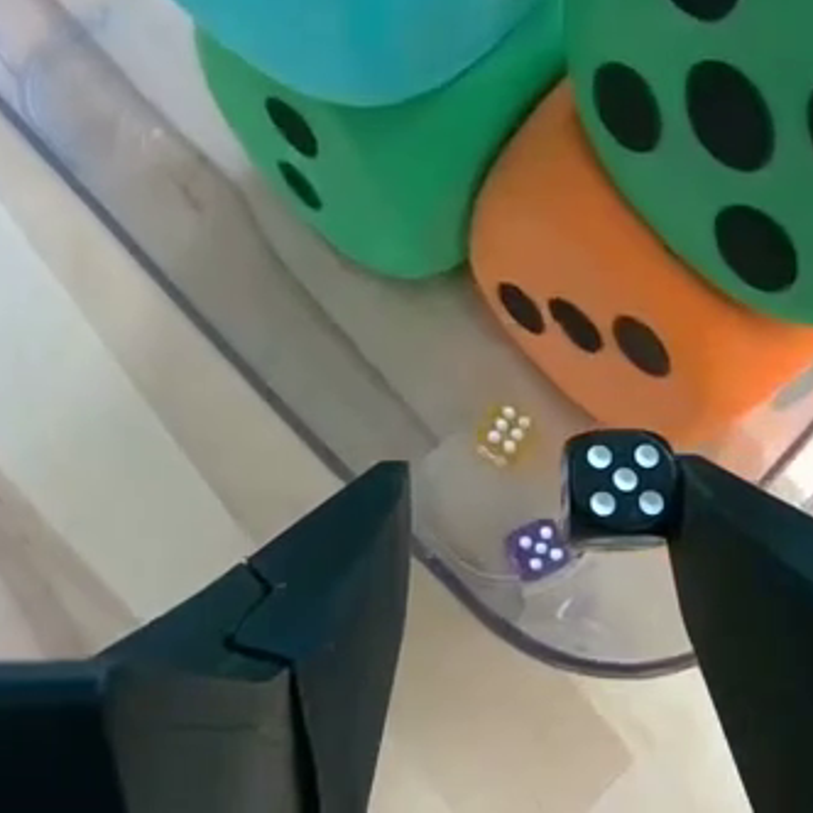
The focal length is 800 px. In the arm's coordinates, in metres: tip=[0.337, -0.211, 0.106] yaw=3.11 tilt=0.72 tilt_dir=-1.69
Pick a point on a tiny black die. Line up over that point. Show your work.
Tiny black die: at (625, 483)
Where the gripper would land: (552, 507)
Gap right in the image ≈ 0.009 m
Gap up in the image ≈ 0.002 m
Image right, in the arm's axes = (cos(yaw), sin(yaw)) = (cos(3.11), sin(3.11)) = (-1.000, 0.032)
Image up, in the arm's axes = (-sin(yaw), cos(yaw)) = (-0.032, -1.000)
Move = gap right × image right + gap up × image up = 0.009 × (-1.000, 0.032) + 0.002 × (-0.032, -1.000) = (-0.009, -0.002) m
Target = tip + move = (0.337, -0.211) + (-0.009, -0.002) = (0.328, -0.213) m
Length of the move = √((-0.009)² + (-0.002)²) = 0.009 m
Lined up already (within 0.02 m)? 0.009 < 0.02, so yes
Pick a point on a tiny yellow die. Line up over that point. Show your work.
Tiny yellow die: at (500, 437)
Where the gripper would land: (552, 507)
Gap right in the image ≈ 0.005 m (measured parallel to the ground, though from here the point appears left of the landing spot)
Gap up in the image ≈ 0.042 m
Image right, in the arm's axes = (cos(yaw), sin(yaw)) = (cos(3.11), sin(3.11)) = (-1.000, 0.032)
Image up, in the arm's axes = (-sin(yaw), cos(yaw)) = (-0.032, -1.000)
Move = gap right × image right + gap up × image up = 0.005 × (-1.000, 0.032) + 0.042 × (-0.032, -1.000) = (-0.006, -0.042) m
Target = tip + move = (0.337, -0.211) + (-0.006, -0.042) = (0.331, -0.253) m
Length of the move = √((-0.006)² + (-0.042)²) = 0.042 m
Lined up already (within 0.02 m)? 0.042 ≥ 0.02, so no
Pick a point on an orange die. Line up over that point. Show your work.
Orange die: at (618, 322)
Where the gripper would land: (552, 507)
Gap right in the image ≈ 0.024 m
Gap up in the image ≈ 0.051 m
Image right, in the arm's axes = (cos(yaw), sin(yaw)) = (cos(3.11), sin(3.11)) = (-1.000, 0.032)
Image up, in the arm's axes = (-sin(yaw), cos(yaw)) = (-0.032, -1.000)
Move = gap right × image right + gap up × image up = 0.024 × (-1.000, 0.032) + 0.051 × (-0.032, -1.000) = (-0.026, -0.050) m
Target = tip + move = (0.337, -0.211) + (-0.026, -0.050) = (0.311, -0.261) m
Length of the move = √((-0.026)² + (-0.050)²) = 0.056 m
Lined up already (within 0.02 m)? 0.056 ≥ 0.02, so no
